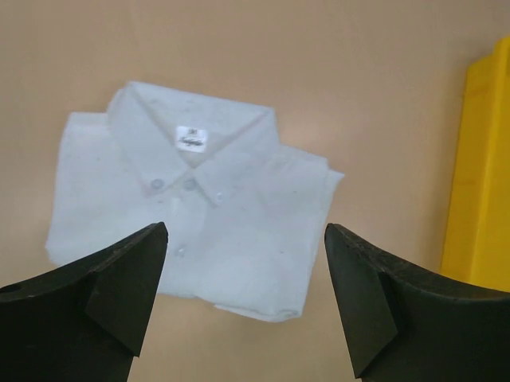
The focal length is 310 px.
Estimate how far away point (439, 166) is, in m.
0.44
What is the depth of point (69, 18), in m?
0.34
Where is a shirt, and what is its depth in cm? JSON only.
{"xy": [241, 200], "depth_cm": 34.0}
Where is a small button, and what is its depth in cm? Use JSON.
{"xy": [156, 183], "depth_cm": 31.9}
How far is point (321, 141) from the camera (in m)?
0.40
